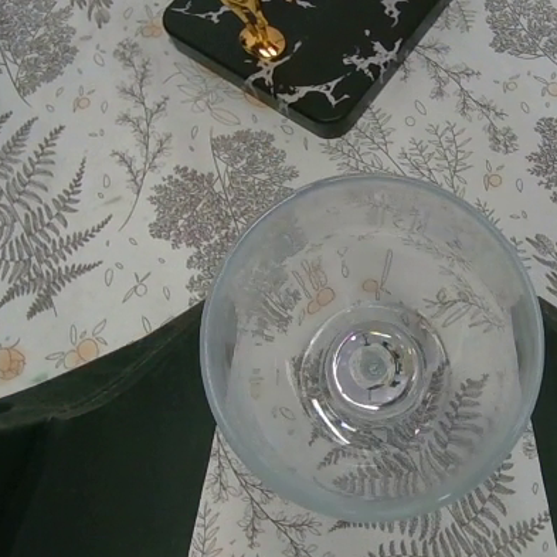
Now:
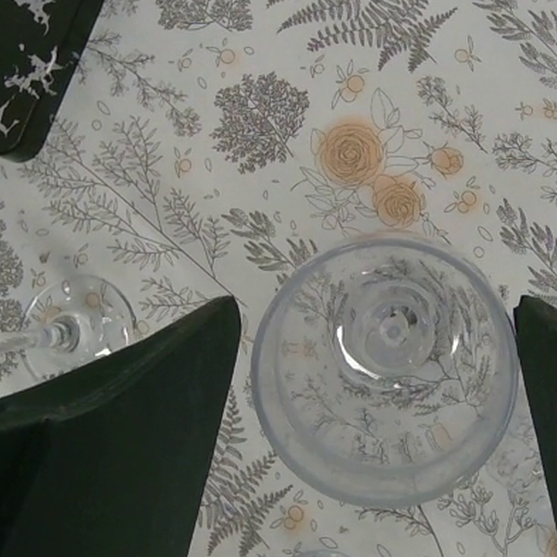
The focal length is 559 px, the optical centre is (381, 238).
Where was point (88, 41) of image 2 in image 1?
[417, 46]
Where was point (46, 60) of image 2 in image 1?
[388, 48]
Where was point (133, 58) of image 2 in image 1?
[459, 70]
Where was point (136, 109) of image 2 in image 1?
[453, 116]
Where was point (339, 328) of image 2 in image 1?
out of view
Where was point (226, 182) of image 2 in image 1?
[535, 206]
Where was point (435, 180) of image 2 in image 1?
out of view
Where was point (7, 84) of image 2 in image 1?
[345, 61]
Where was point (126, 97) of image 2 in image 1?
[445, 102]
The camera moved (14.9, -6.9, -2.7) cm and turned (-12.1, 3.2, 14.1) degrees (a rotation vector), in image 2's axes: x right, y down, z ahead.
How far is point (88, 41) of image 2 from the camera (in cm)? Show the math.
Match in image 1: (417, 46)
Lens distortion: small
Corrected for the turn = (417, 46) rotated by (12.1, -3.2, -14.1) degrees = (320, -97)
Shift in x = 320 - 88 = 232 px
Pixels from centre = 320 - 381 = -61 px
Depth = (focal length * move right - pixels from centre * move ahead) / shift = (559 * 14.9 - (-61) * (-2.7)) / 232 = (8329.1 - 164.7) / 232 = 8164.4 / 232 = 35.2 cm
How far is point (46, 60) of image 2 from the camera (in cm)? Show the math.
Match in image 1: (388, 48)
Lens distortion: too large to triangulate
Estimated depth ≈ 32.5 cm
